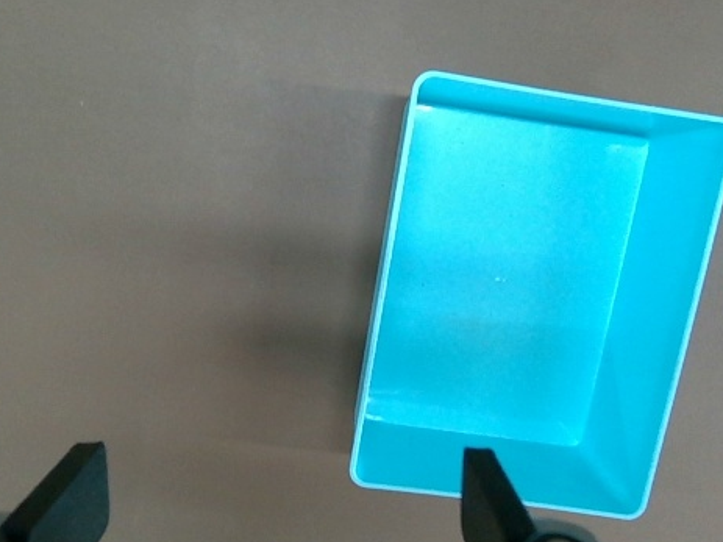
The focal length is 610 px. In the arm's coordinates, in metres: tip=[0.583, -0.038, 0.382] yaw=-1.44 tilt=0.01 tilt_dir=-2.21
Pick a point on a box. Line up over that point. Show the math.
Box: at (530, 288)
Where the gripper would land: (310, 257)
Offset right in the picture: about 0.198 m
Offset up in the picture: about -0.031 m
Picture right, in the arm's axes = (cos(yaw), sin(yaw)) = (cos(-1.44), sin(-1.44)) = (0.130, -0.991)
Picture up, in the arm's axes = (-sin(yaw), cos(yaw)) = (0.991, 0.130)
Move = offset right * picture right + offset up * picture up = 0.198 * (0.130, -0.991) + (-0.031) * (0.991, 0.130) = (-0.005, -0.200) m
Goal = tip + move = (0.583, -0.038) + (-0.005, -0.200) = (0.578, -0.238) m
Distance to move = sqrt((-0.005)^2 + (-0.200)^2) = 0.200 m
Lined up to begin with (within 0.02 m)? 0.200 >= 0.02, so no
